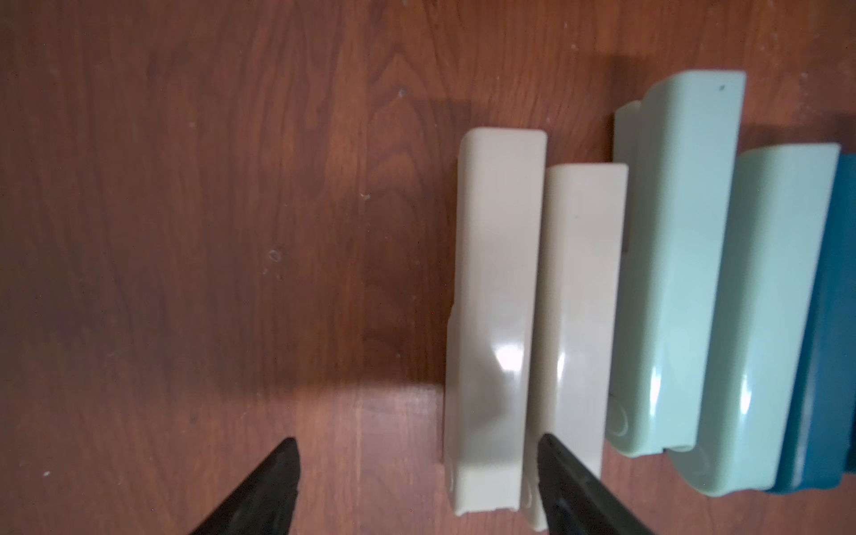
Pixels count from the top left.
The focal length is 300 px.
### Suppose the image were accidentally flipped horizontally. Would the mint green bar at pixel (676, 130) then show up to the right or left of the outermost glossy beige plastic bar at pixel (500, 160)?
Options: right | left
left

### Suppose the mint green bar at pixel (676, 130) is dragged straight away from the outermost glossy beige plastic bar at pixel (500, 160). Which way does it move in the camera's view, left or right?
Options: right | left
right

